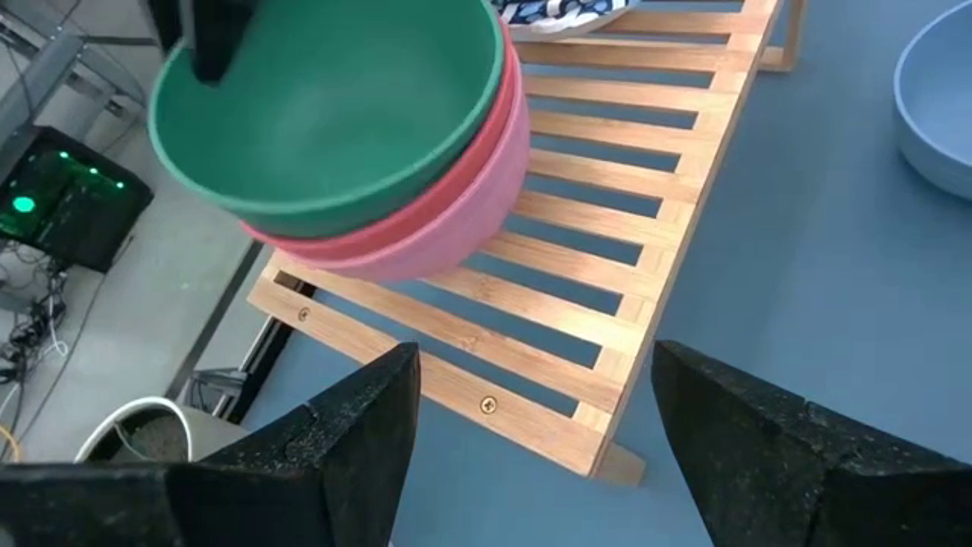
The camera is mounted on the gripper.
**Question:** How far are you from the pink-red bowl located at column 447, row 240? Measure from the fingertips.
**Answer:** roughly 4.2 inches

